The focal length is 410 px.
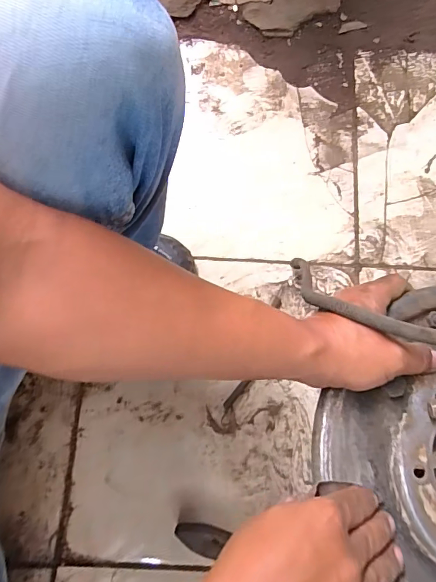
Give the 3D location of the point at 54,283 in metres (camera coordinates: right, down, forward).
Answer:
(-0.082, -0.010, 0.225)

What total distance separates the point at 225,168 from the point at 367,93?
28.8 centimetres

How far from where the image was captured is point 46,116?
0.608 ft

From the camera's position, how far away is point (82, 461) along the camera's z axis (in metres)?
0.68

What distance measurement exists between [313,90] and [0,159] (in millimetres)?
603

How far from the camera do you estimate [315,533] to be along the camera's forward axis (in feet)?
0.93

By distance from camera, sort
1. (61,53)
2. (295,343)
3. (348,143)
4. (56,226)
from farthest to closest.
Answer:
1. (348,143)
2. (295,343)
3. (56,226)
4. (61,53)

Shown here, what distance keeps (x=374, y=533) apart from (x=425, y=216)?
1.547 ft

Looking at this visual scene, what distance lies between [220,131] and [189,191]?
0.12 metres

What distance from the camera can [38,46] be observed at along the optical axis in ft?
0.54

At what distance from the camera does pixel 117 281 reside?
0.24 meters

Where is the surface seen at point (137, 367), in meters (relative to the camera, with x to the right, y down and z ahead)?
(-0.044, 0.036, 0.263)

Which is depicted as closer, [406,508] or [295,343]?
[295,343]

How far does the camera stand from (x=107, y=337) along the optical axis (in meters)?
0.25

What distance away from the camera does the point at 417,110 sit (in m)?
0.63

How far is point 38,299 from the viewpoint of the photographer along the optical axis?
22.4cm

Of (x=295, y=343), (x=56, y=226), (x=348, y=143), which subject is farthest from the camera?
(x=348, y=143)

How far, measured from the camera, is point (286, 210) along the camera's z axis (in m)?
0.65

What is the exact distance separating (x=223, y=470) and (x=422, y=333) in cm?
42.7

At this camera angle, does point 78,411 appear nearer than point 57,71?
No

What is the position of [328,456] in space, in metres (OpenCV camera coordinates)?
(0.086, 0.114, 0.349)

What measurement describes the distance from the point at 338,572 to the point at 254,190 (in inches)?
19.62

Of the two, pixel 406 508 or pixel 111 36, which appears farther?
pixel 406 508
